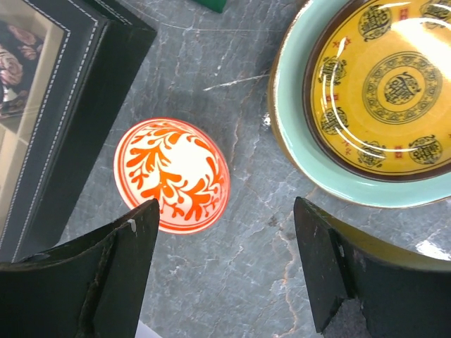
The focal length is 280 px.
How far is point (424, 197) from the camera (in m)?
0.227
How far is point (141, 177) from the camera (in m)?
0.288
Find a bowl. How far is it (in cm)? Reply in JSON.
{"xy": [173, 175], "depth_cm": 30.1}
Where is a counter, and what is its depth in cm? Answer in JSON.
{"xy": [232, 282], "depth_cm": 35.6}
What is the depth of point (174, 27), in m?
0.263
